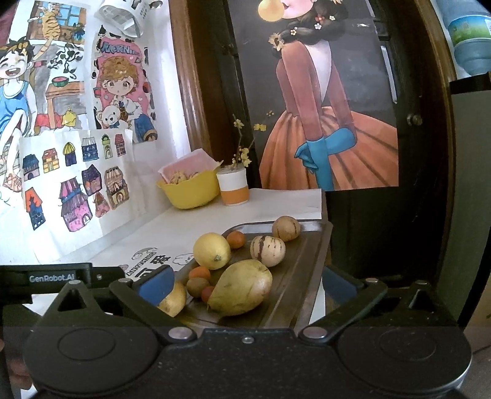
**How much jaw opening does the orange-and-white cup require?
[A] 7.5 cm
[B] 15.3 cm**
A

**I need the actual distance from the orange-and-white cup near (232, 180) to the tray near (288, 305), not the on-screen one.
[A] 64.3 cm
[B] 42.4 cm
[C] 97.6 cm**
B

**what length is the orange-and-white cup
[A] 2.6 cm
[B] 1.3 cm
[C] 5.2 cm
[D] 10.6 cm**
D

